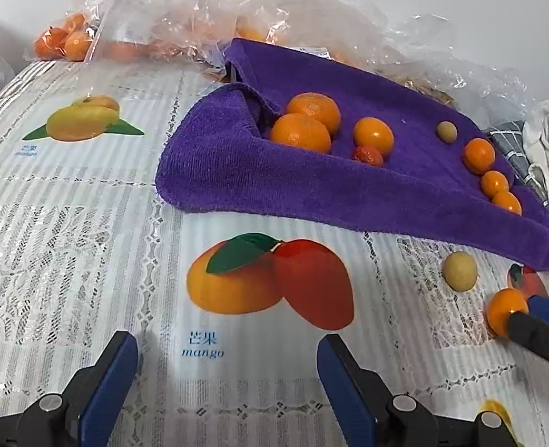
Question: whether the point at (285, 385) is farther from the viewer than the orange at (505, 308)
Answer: No.

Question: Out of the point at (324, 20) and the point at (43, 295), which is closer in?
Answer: The point at (43, 295).

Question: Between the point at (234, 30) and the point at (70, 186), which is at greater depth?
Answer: The point at (234, 30).

